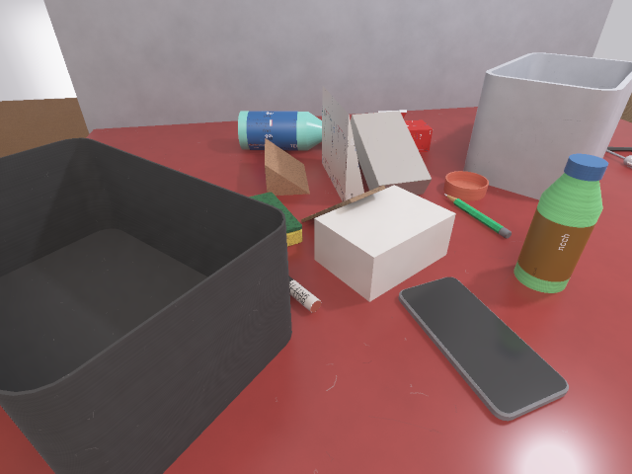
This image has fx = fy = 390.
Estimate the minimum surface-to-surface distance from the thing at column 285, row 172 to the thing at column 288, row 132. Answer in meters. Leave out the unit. 0.041
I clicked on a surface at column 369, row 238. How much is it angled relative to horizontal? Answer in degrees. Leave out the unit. 0
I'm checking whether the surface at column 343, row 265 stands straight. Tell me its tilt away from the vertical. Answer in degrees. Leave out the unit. 0
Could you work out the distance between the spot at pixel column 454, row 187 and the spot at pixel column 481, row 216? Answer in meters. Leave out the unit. 0.071
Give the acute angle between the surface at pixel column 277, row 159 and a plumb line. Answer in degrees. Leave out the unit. 52
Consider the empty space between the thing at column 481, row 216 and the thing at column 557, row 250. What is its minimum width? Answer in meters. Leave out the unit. 0.046
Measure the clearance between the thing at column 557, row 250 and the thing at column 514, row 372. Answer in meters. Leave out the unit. 0.065
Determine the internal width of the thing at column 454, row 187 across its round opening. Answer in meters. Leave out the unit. 0.057
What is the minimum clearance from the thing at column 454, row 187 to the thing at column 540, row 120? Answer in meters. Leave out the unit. 0.015
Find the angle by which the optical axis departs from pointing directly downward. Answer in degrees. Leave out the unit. 56
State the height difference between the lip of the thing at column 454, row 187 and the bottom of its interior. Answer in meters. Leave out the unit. 0.015
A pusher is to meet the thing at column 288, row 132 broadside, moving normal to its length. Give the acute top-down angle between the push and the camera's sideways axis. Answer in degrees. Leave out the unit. 87
